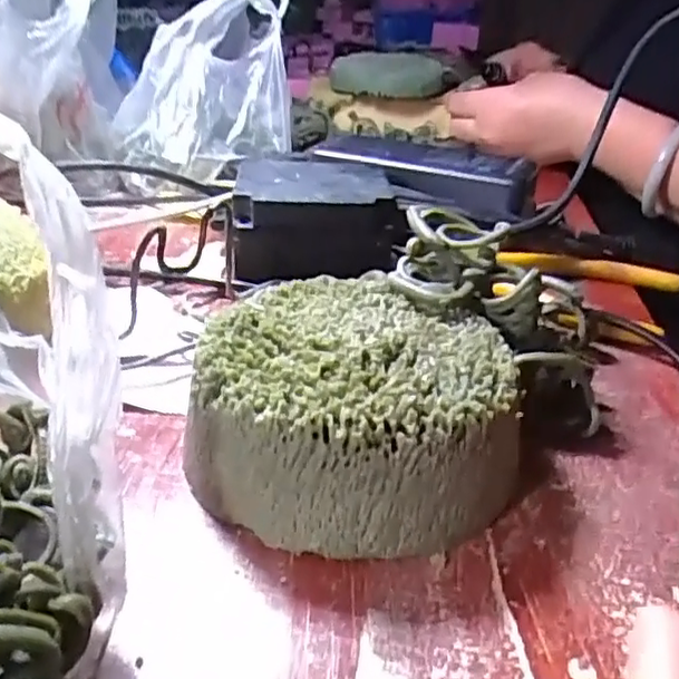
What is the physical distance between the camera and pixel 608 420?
0.273 m

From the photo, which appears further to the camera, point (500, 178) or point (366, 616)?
point (500, 178)

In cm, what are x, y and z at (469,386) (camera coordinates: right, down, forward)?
(3.8, 1.4, 20.9)

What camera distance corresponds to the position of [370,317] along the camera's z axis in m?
0.240

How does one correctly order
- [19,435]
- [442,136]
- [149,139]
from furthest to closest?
[442,136] → [149,139] → [19,435]

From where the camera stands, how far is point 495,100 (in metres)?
0.573

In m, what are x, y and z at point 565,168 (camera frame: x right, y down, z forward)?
(0.186, -0.140, 0.591)

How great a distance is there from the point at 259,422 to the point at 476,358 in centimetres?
7.2

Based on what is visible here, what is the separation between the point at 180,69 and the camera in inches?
18.38

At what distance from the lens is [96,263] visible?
18.7 centimetres

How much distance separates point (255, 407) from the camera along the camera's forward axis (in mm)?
198

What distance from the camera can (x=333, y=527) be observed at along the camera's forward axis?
0.198 meters

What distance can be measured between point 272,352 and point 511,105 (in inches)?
16.83

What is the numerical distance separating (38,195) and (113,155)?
332 mm

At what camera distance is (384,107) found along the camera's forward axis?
2.133 ft

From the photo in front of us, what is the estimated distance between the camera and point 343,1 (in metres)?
1.151

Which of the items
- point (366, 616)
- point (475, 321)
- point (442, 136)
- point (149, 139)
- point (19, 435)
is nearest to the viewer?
point (366, 616)

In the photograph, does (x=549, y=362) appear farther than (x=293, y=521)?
Yes

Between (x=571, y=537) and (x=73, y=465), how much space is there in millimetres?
144

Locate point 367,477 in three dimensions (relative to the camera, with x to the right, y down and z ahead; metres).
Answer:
(0.008, 0.037, 0.193)

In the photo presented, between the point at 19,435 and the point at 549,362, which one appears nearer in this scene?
the point at 19,435

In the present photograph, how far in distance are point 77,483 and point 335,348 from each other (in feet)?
0.273
